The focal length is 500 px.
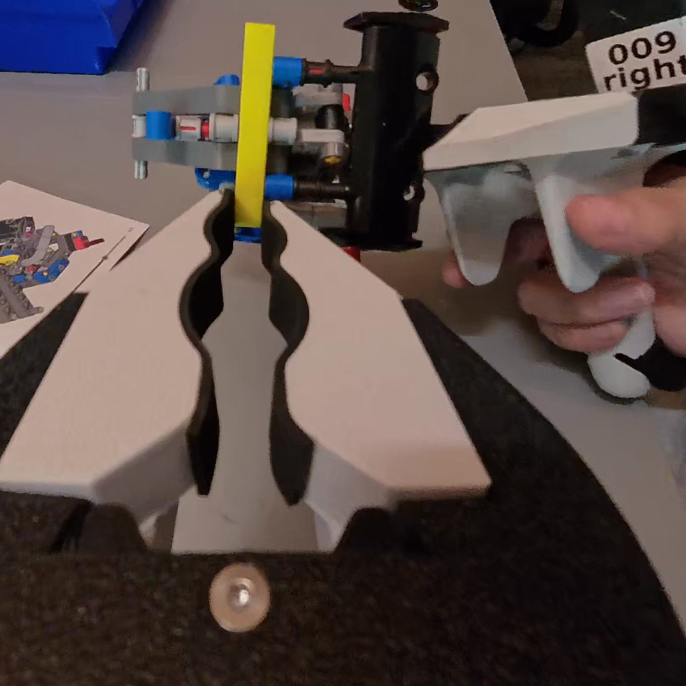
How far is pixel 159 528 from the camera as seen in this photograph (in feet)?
0.640

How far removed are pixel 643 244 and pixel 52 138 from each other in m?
0.331

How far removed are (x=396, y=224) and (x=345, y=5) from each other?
1.242 feet

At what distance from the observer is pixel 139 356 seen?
80 mm

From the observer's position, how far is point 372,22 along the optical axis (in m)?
0.128

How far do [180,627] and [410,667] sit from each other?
0.021 m

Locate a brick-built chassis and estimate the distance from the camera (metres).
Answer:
(293, 135), 0.132 metres

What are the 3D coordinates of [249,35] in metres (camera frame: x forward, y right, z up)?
(0.116, -0.024, 0.080)

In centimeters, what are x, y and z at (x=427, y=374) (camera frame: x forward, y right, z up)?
(8.6, 1.2, -0.4)

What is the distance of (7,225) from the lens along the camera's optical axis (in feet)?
0.802

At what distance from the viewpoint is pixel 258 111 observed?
122mm

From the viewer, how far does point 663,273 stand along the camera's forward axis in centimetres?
21.6

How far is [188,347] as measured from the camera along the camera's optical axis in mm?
83

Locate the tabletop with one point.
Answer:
[10,122]

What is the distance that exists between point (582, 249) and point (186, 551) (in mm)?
175

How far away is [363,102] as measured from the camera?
13.4cm
